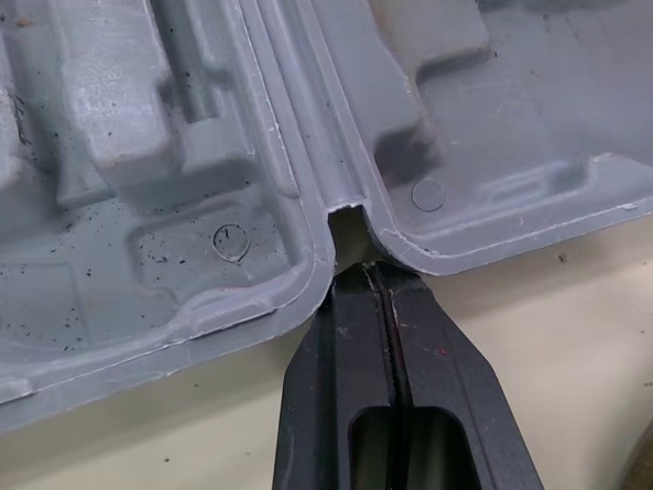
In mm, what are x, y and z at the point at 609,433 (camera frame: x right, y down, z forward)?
(68, 45, 101)

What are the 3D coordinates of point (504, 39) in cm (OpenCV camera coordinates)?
(4.8, -5.5, 11.3)

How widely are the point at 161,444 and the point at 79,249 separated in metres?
0.046

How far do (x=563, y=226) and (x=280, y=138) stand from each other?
2.47 inches

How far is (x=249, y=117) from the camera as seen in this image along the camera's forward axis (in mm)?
88

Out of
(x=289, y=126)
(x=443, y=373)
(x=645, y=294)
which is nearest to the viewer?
(x=443, y=373)

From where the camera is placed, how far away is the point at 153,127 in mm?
84

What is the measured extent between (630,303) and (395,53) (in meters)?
0.086

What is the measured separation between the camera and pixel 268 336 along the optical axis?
7.8 centimetres

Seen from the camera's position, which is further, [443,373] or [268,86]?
[268,86]

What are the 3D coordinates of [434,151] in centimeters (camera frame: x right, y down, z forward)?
(2.6, -2.2, 10.2)

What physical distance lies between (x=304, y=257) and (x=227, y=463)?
0.156 feet

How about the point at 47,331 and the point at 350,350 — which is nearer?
the point at 350,350

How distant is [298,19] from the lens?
9.0cm

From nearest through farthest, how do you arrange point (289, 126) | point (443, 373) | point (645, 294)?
1. point (443, 373)
2. point (289, 126)
3. point (645, 294)

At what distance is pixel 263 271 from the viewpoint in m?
0.094

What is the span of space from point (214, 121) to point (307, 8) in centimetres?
3.2

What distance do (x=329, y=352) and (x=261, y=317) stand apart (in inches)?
0.65

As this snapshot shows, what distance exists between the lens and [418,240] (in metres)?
0.087

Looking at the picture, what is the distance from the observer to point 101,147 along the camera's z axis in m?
0.079

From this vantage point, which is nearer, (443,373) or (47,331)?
(443,373)

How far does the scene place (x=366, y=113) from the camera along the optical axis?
0.294 feet

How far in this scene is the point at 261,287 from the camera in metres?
0.081
